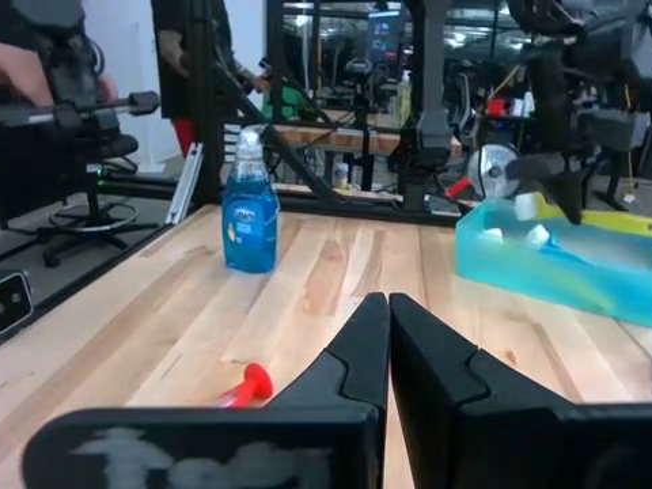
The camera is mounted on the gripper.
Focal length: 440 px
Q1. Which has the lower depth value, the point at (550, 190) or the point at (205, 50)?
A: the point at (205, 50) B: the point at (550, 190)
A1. B

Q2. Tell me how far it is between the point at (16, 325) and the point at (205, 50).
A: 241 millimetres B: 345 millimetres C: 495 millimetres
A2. C

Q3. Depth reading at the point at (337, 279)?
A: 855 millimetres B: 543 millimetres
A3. B

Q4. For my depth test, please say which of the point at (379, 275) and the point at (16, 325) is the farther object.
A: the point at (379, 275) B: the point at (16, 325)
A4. A

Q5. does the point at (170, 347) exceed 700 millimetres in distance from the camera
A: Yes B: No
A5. B

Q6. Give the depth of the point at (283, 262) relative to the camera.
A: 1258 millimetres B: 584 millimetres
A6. B

